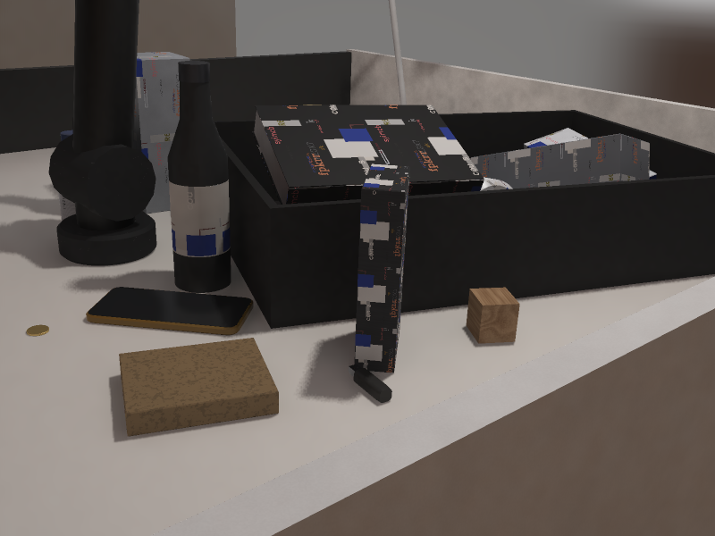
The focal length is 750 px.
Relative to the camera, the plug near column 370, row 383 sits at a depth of 61.0 centimetres.
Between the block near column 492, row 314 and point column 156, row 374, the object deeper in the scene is the block near column 492, row 314.
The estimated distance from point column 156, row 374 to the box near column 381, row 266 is 19.8 centimetres.
